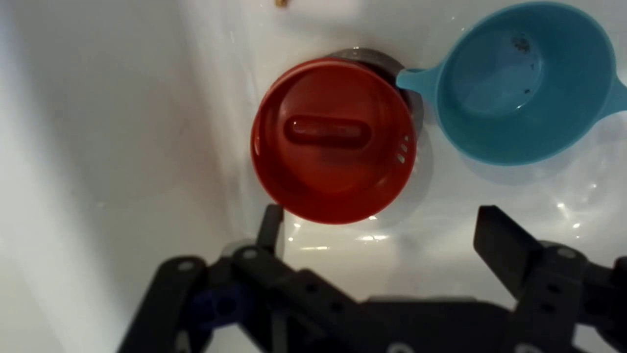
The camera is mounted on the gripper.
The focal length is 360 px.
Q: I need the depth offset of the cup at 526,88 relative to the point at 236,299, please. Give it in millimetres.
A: 146 millimeters
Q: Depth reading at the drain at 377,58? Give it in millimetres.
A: 280 millimeters
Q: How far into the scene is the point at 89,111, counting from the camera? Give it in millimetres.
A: 194 millimeters
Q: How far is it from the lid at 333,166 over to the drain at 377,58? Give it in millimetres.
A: 96 millimeters
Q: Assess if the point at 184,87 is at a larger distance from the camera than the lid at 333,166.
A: no
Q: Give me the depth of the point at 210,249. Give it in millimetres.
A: 309 millimeters
